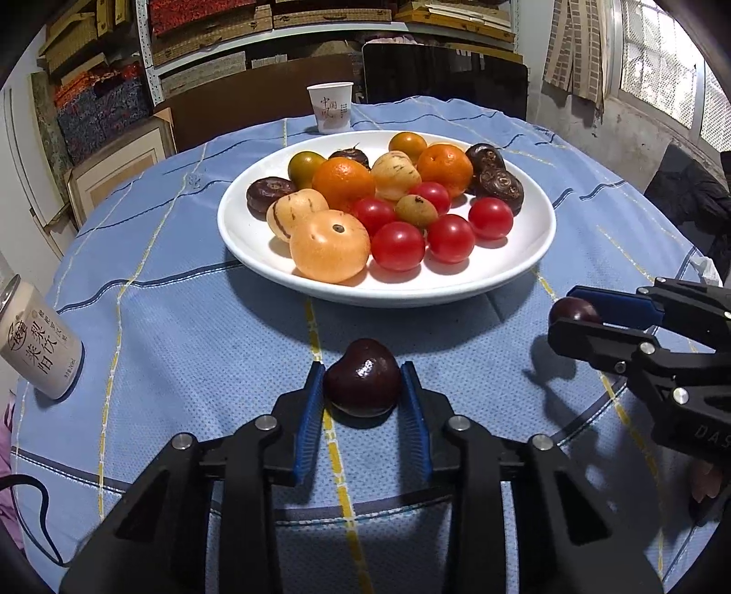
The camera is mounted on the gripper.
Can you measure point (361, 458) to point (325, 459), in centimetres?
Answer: 1.6 centimetres
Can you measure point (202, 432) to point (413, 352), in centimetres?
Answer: 11.4 centimetres
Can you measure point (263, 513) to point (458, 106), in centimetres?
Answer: 73.5 centimetres
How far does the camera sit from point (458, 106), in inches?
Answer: 20.4 inches
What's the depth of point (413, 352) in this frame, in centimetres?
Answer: 14.0 centimetres
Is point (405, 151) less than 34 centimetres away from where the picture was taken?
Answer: yep
